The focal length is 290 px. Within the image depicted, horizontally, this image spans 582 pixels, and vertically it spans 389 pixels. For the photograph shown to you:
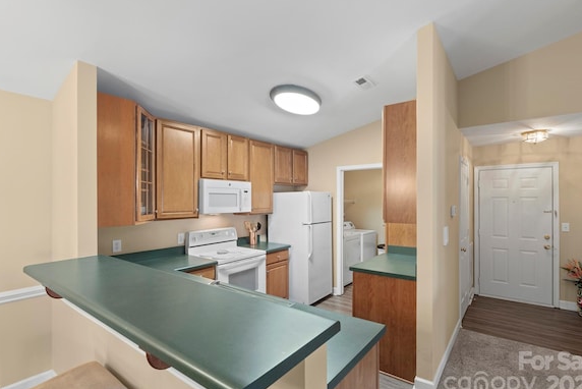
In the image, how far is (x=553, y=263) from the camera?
3.74m

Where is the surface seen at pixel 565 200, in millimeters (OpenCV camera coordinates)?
(3513, 71, 3662)

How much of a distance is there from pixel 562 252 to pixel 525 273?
1.65 ft

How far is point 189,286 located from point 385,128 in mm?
2167

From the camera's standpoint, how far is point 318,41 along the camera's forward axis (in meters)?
2.05

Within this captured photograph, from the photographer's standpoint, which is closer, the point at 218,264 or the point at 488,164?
the point at 218,264

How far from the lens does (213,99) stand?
110 inches

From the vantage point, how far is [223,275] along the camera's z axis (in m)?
3.00

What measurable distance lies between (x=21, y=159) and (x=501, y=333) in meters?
4.69

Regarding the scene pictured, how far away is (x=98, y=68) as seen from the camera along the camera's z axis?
212cm

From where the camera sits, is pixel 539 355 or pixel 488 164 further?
pixel 488 164

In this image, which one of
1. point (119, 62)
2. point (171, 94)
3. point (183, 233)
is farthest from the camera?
point (183, 233)

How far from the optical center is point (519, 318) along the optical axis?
3.45 metres

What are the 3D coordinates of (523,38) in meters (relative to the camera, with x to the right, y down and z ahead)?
(1.91, -1.28, 2.36)

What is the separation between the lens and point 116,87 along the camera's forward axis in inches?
94.0

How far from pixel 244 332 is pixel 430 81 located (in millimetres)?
2072

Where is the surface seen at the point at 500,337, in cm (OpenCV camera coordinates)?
(217, 148, 299)

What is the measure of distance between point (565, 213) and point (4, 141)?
19.1ft

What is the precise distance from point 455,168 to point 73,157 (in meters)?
3.26

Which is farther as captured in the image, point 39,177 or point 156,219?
point 156,219

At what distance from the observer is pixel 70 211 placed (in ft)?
6.82

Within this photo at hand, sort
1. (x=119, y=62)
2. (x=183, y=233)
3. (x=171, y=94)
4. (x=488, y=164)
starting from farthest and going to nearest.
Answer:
(x=488, y=164)
(x=183, y=233)
(x=171, y=94)
(x=119, y=62)

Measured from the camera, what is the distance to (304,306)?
1.58 metres
